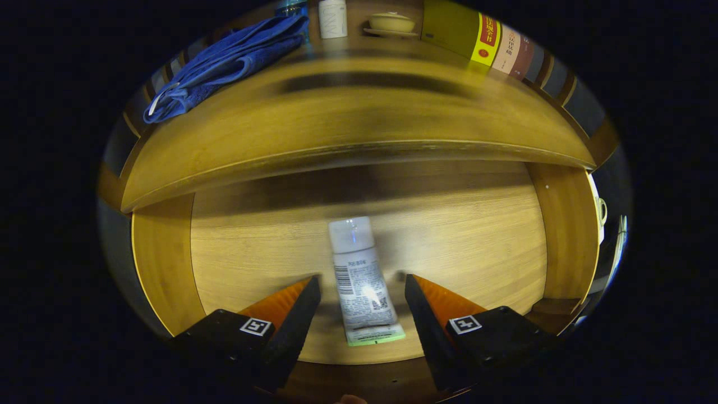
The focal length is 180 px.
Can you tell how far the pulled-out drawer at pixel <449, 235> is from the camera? roughly 16.2 cm
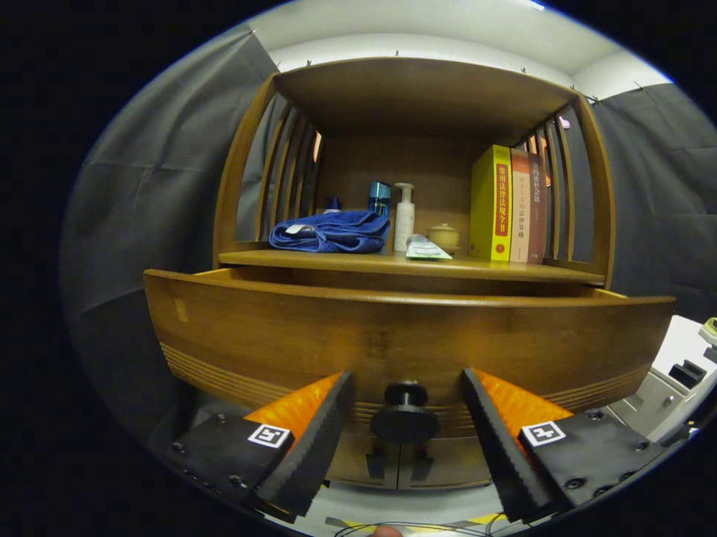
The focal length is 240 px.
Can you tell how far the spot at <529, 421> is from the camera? roughly 6.3 cm
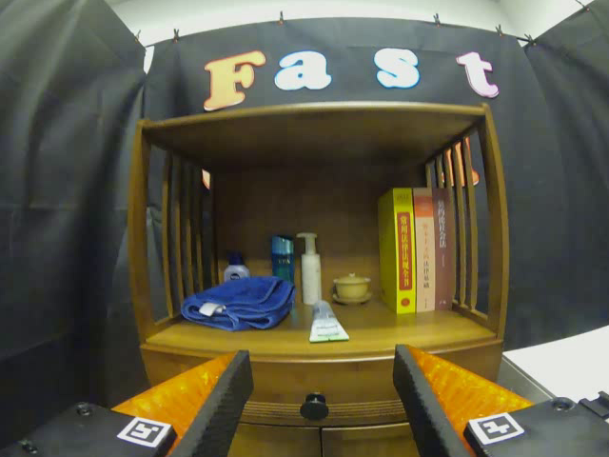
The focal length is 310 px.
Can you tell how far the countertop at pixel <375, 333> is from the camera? roughly 48.9 cm
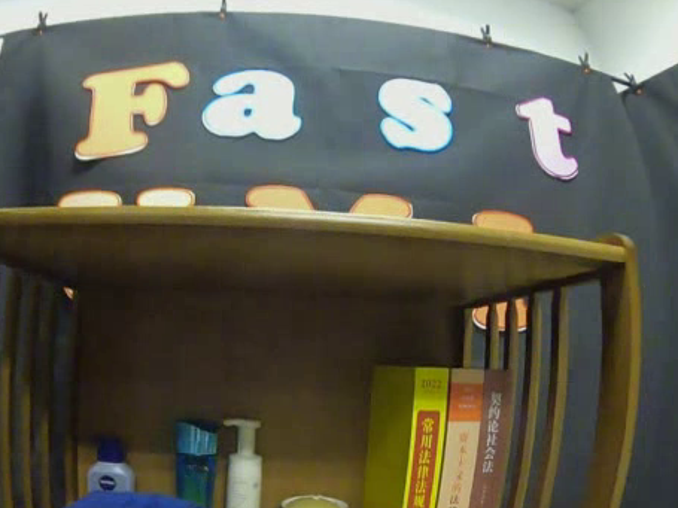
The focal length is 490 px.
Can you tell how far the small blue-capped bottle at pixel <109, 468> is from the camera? roughly 53.4 cm
